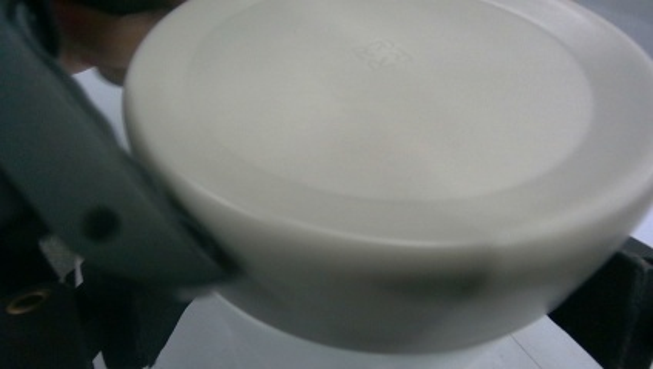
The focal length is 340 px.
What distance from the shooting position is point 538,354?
0.544ft

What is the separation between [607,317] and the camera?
7.4 cm

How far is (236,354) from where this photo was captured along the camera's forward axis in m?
0.171

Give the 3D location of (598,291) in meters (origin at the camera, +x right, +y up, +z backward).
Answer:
(0.062, -0.024, -0.075)

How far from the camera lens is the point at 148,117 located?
0.195 ft

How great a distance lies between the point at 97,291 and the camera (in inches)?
2.43

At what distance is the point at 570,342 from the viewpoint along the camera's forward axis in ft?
0.554

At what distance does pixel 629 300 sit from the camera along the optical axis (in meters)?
0.069

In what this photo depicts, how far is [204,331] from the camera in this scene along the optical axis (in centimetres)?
17.9

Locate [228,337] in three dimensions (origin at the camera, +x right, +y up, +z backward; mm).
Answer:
(-52, -82, -177)

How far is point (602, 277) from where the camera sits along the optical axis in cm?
7.4

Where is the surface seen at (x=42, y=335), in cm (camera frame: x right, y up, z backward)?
(-4.7, -2.5, -5.5)
